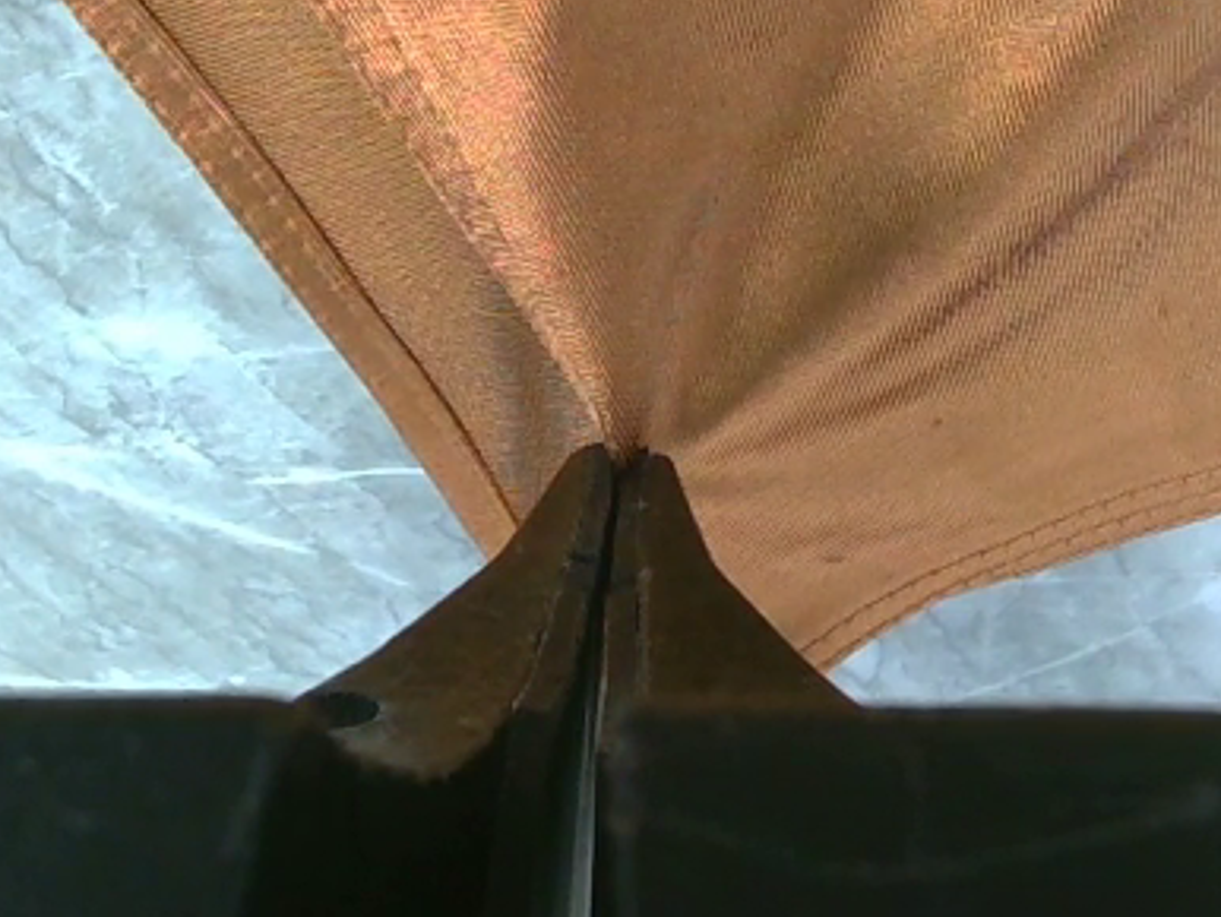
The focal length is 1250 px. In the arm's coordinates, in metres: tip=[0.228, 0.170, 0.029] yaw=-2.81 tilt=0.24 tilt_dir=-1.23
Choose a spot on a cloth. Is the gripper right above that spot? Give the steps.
Cloth: at (994, 67)
Going straight down, the gripper lands at: (621, 436)
Gap right in the image ≈ 0.041 m
Gap up in the image ≈ 0.046 m
Image right, in the arm's axes = (cos(yaw), sin(yaw)) = (cos(-2.81), sin(-2.81)) = (-0.946, -0.326)
Image up, in the arm's axes = (-sin(yaw), cos(yaw)) = (0.326, -0.946)
Move = gap right × image right + gap up × image up = 0.041 × (-0.946, -0.326) + 0.046 × (0.326, -0.946) = (-0.024, -0.057) m
Target = tip + move = (0.228, 0.170) + (-0.024, -0.057) = (0.204, 0.113) m
Length of the move = √((-0.024)² + (-0.057)²) = 0.062 m
Lined up (within 0.02 m)? 0.062 ≥ 0.02, so no
